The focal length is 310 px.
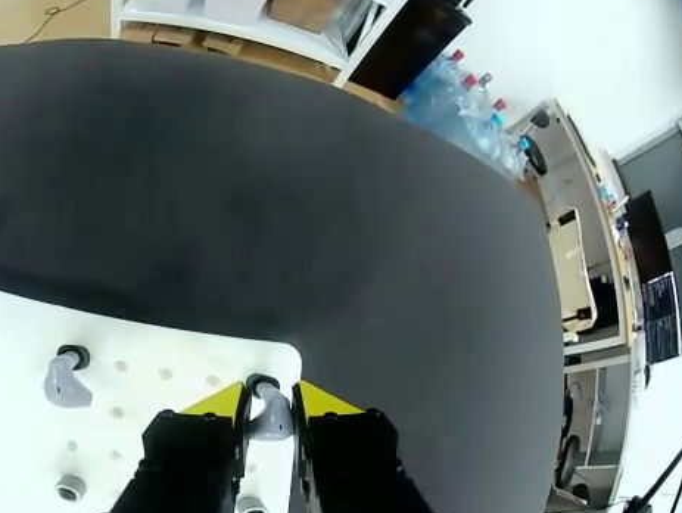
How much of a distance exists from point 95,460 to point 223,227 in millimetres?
125

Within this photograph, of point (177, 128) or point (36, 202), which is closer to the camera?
point (36, 202)

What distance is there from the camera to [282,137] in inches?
7.05

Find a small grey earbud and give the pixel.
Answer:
(268, 410)

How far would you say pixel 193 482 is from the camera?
53 mm

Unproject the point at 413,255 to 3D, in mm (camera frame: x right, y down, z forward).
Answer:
(48, -1, 202)

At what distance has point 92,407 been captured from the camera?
3.25 inches

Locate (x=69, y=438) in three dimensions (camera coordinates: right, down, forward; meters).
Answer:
(-0.104, 0.073, 0.072)

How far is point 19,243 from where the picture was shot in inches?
3.40

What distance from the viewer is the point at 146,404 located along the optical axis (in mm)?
96

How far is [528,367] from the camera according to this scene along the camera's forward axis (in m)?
0.250

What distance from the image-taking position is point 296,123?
18.9cm

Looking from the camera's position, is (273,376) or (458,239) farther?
(458,239)

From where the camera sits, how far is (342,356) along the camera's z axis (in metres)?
0.155

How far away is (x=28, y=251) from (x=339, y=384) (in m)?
0.169

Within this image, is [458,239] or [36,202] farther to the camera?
[458,239]

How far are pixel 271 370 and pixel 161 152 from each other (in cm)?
12.4

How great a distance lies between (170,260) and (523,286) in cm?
30.7
